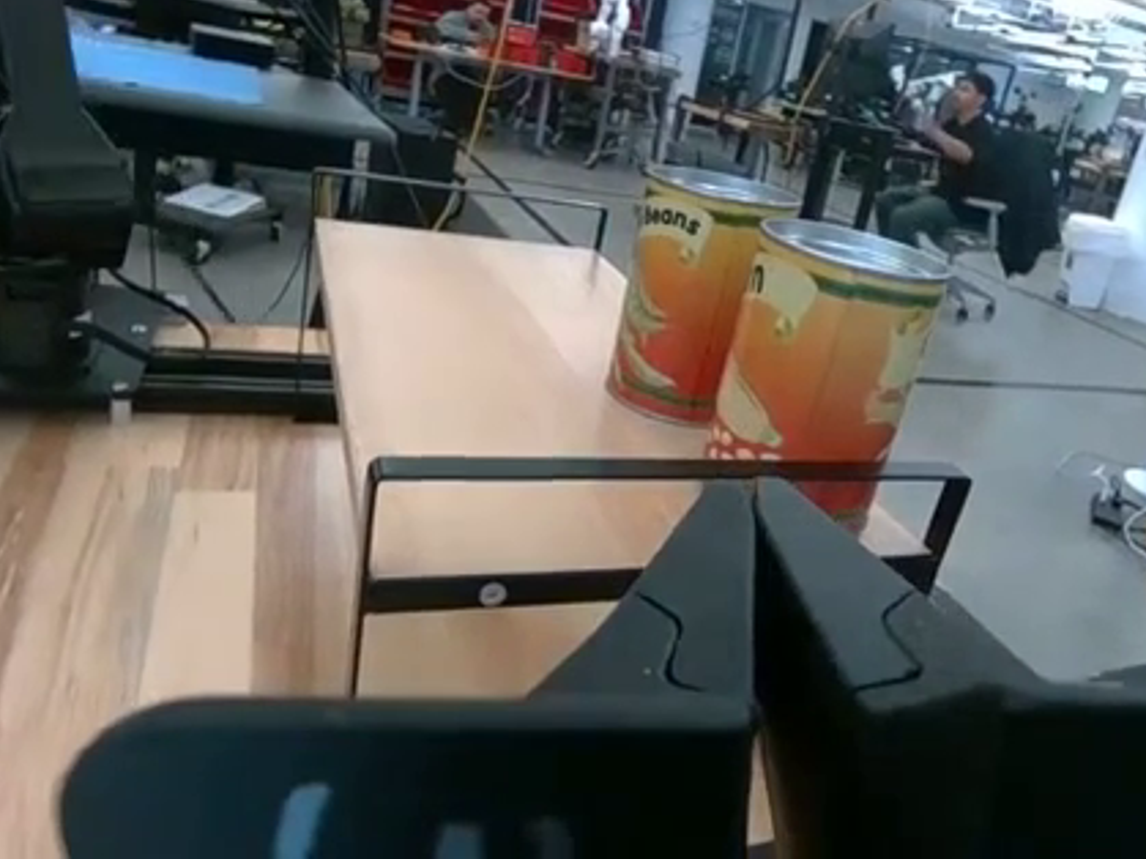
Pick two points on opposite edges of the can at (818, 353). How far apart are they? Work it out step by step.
Real span ≈ 6.3 cm
Edge pixels: (734, 330), (913, 379)
Apparent span = √((913 − 734)² + (379 − 330)²) = 186 px
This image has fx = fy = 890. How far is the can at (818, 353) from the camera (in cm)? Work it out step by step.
Depth = focal length × real span ÷ apparent span = 890 × 6.3 ÷ 186 = 30.1 cm
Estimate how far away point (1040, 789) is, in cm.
3.7
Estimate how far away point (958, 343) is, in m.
4.505
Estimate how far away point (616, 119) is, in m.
5.213
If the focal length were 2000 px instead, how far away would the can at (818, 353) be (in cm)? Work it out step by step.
Depth = focal length × real span ÷ apparent span = 2000 × 6.3 ÷ 186 = 67.7 cm
